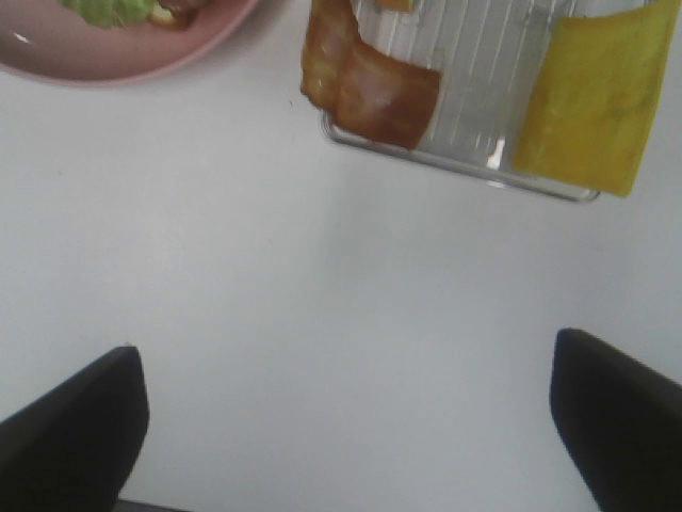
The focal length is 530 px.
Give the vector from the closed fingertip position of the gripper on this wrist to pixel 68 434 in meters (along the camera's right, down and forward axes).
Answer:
(-0.046, 0.002, -0.031)

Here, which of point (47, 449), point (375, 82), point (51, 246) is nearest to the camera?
point (47, 449)

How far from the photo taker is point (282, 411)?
31.7 cm

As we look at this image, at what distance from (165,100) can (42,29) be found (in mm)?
67

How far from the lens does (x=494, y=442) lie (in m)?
0.325

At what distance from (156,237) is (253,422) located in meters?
0.123

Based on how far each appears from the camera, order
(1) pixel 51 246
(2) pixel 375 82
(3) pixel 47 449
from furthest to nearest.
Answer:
(1) pixel 51 246, (2) pixel 375 82, (3) pixel 47 449

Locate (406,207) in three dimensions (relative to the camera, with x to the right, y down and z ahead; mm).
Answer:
(37, -17, 302)

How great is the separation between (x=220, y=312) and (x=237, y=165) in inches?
3.31

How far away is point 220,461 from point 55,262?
149 mm

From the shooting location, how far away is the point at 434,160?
0.294m

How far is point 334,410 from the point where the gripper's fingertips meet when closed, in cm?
21.0

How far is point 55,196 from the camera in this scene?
0.294 meters

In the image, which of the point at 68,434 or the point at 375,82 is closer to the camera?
the point at 68,434

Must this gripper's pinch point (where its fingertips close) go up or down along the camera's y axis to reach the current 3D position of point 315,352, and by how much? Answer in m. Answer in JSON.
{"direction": "down", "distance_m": 0.036}

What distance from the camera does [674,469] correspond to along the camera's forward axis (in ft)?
0.267

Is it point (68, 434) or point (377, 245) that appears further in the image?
point (377, 245)

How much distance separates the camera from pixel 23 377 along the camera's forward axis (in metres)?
0.308

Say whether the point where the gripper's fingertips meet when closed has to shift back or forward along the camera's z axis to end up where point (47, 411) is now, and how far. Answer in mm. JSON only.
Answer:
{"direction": "back", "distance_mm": 31}

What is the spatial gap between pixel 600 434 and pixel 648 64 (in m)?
0.176

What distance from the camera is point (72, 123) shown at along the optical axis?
288 mm

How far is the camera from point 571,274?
31.2 cm

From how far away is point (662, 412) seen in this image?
8.4 centimetres

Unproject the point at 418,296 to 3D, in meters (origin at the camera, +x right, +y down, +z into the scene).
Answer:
(0.045, 0.034, 0.310)

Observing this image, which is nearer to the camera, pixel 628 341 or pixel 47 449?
pixel 47 449

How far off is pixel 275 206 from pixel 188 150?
0.184 ft

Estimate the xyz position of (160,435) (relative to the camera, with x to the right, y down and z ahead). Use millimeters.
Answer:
(-106, 117, 316)
